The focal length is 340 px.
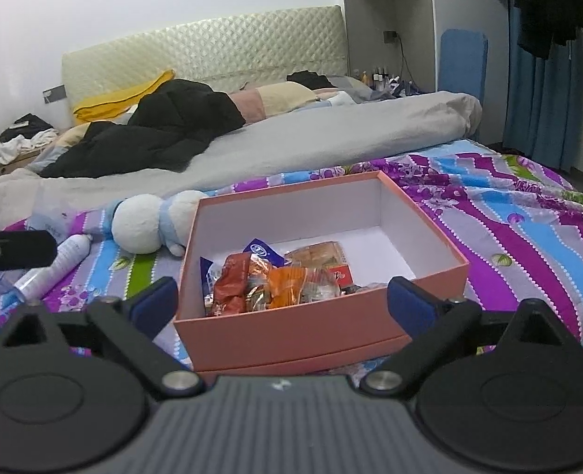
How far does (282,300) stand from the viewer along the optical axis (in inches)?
18.10

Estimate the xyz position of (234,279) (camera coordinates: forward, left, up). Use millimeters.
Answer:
(512, 84, -63)

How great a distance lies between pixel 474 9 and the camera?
1.658 m

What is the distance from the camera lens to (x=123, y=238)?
2.105 feet

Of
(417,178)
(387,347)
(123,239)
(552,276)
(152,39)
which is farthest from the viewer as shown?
(152,39)

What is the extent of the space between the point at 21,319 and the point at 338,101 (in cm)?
139.2

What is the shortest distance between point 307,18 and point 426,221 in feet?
6.378

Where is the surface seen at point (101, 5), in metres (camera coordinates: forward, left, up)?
(1.566, 1.191, 1.405)

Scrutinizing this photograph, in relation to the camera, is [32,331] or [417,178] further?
[417,178]

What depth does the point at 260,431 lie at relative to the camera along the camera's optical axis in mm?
48

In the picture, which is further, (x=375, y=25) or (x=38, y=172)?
(x=375, y=25)

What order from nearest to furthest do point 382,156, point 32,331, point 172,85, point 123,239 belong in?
1. point 32,331
2. point 123,239
3. point 382,156
4. point 172,85

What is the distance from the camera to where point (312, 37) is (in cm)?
194.1

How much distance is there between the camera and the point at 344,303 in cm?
36.2

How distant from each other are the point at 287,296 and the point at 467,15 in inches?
87.14

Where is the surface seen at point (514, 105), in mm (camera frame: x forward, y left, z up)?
(2070, -1686, 925)

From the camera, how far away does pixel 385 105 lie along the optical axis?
1.161 metres

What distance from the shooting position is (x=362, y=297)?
36.2 centimetres

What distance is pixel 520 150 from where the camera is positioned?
216.8cm

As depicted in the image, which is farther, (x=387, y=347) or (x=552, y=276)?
(x=552, y=276)

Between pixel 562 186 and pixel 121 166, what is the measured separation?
1230mm

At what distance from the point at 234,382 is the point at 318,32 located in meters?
2.301

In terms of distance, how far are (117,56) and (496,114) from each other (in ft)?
8.598
